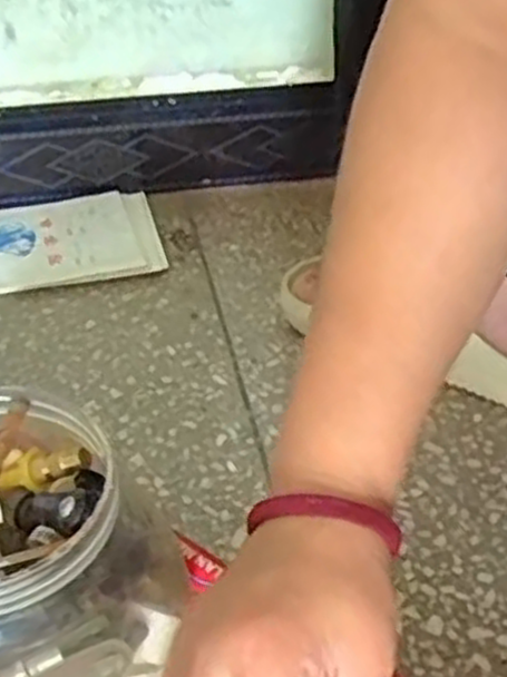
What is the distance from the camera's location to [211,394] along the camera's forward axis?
0.62 m

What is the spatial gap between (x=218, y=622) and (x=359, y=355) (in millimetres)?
111

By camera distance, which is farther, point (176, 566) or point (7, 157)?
point (7, 157)

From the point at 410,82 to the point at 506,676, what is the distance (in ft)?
0.99

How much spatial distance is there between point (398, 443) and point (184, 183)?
0.56 meters

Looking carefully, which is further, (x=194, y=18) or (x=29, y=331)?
(x=194, y=18)

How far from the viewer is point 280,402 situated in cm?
61.7

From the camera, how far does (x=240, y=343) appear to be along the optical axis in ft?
2.19

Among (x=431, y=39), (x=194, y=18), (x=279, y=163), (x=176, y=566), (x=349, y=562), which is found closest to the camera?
(x=349, y=562)

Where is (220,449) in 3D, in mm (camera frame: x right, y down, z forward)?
(-22, 74, 576)

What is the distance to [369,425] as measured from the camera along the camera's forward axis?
12.89 inches

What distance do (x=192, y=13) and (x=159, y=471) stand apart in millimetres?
415

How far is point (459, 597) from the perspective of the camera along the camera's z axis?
19.34 inches

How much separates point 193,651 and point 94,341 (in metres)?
0.40

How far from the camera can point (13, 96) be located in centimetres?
76.0

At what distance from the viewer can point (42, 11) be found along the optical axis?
2.436 ft

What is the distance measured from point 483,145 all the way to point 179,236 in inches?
18.48

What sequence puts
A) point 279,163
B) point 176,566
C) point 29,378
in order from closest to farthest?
point 176,566, point 29,378, point 279,163

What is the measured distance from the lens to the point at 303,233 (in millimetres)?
796

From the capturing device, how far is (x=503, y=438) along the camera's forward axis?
59.7 centimetres

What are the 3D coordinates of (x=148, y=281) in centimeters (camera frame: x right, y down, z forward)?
(-8.7, -4.7, 72.6)

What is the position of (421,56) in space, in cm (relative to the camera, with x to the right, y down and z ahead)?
(6.2, -10.4, 33.9)

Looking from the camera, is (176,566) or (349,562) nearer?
(349,562)
